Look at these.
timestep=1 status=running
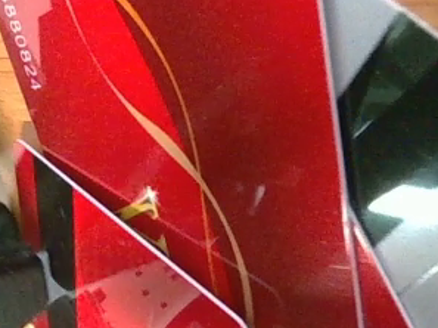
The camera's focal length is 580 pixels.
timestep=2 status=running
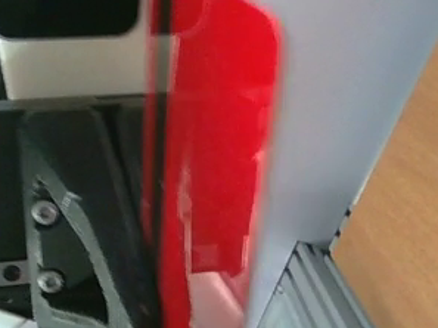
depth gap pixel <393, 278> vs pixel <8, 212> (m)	0.431
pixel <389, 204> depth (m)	0.640
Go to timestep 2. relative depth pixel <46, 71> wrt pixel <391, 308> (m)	-0.426
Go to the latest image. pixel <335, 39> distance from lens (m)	0.699
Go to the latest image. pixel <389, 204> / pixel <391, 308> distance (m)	0.111
